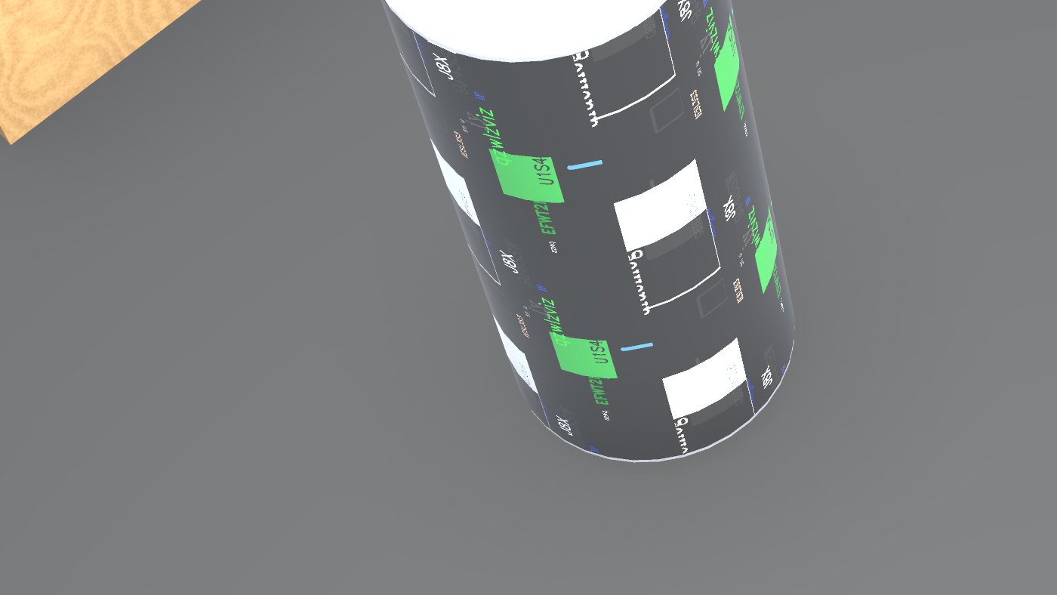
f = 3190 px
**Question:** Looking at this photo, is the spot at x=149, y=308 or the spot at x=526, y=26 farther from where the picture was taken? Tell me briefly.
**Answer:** It's the spot at x=149, y=308.

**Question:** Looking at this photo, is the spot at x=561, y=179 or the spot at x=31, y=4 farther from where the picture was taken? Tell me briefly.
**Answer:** It's the spot at x=31, y=4.

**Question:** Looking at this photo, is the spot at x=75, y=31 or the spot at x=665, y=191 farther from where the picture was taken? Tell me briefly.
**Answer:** It's the spot at x=75, y=31.

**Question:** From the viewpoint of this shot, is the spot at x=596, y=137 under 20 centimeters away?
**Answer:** No

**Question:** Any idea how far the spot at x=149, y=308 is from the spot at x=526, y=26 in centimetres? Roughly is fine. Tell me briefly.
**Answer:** It's about 17 centimeters.

